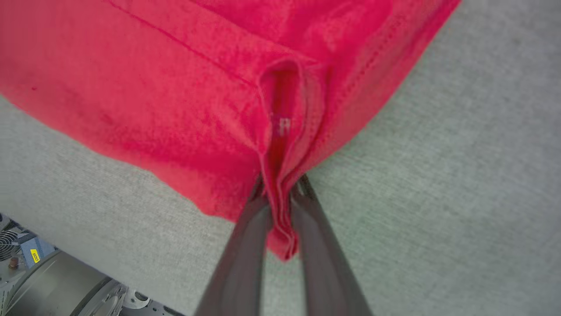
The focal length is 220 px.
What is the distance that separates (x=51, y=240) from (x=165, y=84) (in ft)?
0.481

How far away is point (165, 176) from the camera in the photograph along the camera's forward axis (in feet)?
0.340

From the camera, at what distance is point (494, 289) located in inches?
3.96

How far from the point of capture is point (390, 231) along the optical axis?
0.323 ft

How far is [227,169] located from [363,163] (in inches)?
2.37

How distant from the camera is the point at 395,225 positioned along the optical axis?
0.320ft

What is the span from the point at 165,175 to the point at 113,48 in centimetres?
5.9

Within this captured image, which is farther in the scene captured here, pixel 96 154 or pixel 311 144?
pixel 96 154

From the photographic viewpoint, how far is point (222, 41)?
3.21 inches

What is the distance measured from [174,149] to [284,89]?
5.7cm

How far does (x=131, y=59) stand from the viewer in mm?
89

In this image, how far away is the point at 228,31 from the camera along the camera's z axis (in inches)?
3.14

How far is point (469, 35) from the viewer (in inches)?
2.97

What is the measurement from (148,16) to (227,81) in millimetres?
40

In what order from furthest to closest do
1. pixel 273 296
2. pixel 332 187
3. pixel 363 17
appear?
pixel 273 296, pixel 332 187, pixel 363 17

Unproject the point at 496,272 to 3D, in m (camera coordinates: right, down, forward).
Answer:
(0.107, 0.058, 0.098)

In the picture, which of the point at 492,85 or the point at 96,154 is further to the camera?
the point at 96,154

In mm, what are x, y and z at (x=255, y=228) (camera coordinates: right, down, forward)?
(-8, 24, 69)

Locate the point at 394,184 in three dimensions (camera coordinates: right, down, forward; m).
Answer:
(0.050, 0.013, 0.092)

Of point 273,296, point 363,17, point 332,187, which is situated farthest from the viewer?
point 273,296

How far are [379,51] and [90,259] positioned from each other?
0.201m

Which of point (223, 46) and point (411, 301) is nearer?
point (223, 46)

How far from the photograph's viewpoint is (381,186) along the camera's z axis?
9.3 cm
